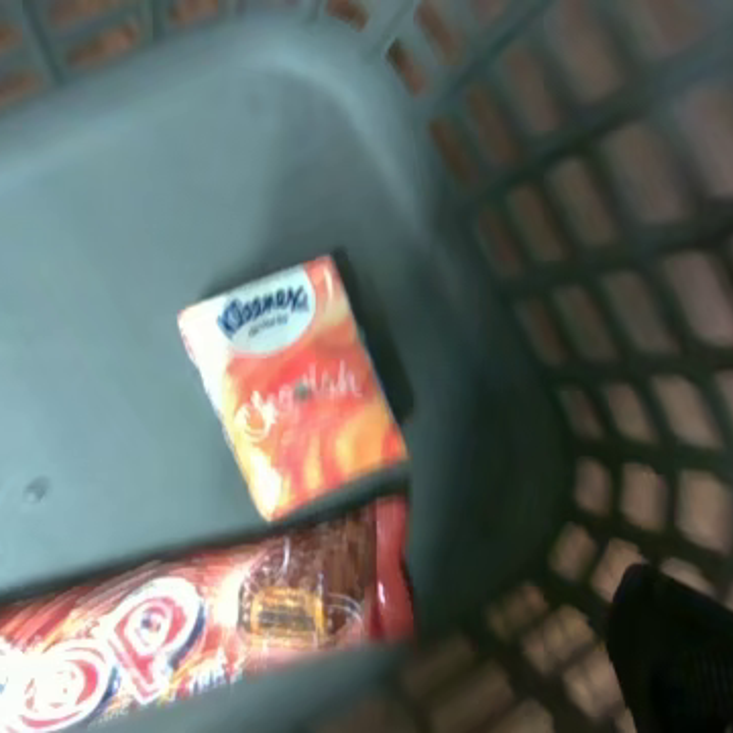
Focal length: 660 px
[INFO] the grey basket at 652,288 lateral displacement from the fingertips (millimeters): right by 104
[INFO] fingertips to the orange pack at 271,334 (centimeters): 12.6
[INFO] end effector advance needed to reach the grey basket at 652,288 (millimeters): 107
